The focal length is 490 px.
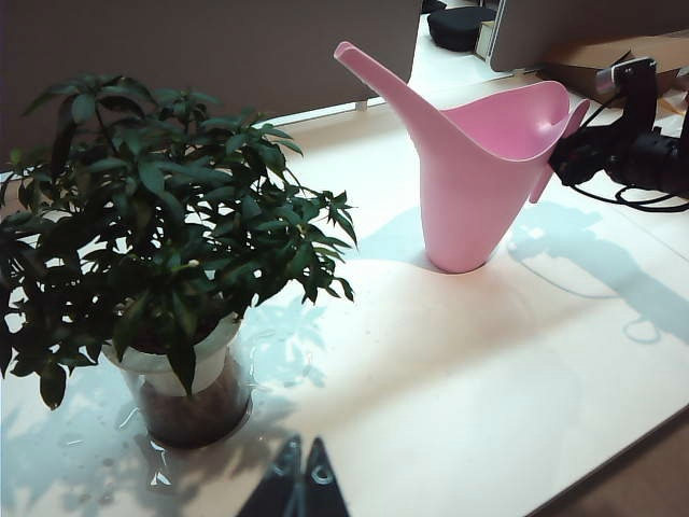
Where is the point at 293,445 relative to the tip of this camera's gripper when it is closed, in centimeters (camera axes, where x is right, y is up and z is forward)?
(-4.8, -13.7, 36.7)

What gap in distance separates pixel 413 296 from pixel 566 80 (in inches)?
30.64

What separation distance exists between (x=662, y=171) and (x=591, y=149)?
7.1 cm

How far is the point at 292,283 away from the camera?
1.999ft

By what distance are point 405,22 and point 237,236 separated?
0.735 meters

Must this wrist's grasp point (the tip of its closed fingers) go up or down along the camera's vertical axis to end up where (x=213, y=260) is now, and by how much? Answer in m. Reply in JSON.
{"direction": "up", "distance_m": 0.038}

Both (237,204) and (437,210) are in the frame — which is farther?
(437,210)

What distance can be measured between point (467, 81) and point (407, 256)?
59.7cm

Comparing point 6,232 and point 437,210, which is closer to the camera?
point 6,232

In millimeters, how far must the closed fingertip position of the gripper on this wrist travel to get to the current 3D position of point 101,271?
223

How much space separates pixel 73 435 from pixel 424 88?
34.74 inches

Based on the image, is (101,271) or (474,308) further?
(474,308)

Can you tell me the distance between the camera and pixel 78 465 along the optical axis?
43.6 centimetres

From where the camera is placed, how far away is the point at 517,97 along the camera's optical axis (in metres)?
0.574

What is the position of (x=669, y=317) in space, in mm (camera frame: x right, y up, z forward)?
(390, -71, 608)

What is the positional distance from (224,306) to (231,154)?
0.093m

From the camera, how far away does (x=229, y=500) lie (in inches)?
16.67

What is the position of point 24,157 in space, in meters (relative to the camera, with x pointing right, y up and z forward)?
(-0.239, 0.074, 0.357)

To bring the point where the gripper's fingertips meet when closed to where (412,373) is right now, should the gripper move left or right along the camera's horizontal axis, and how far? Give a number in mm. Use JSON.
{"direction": "right", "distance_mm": 73}

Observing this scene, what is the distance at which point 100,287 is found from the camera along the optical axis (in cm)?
28.1

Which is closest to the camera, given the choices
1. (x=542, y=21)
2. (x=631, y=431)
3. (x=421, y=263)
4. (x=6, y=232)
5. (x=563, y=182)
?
(x=6, y=232)

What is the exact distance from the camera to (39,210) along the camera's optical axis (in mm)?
352

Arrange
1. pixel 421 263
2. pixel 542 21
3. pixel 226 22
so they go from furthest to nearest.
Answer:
pixel 542 21, pixel 226 22, pixel 421 263

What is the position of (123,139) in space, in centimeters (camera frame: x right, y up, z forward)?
(-11.9, 6.2, 25.4)

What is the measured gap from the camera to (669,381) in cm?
53.9

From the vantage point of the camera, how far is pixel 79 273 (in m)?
0.281

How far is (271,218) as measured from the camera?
0.891 ft
